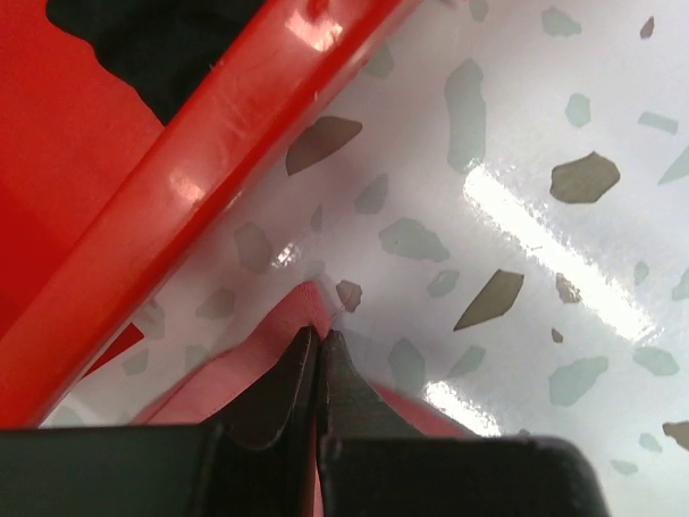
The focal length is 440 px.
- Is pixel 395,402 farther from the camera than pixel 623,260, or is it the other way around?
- pixel 395,402
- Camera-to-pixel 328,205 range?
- 143 mm
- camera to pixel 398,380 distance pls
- 151 mm
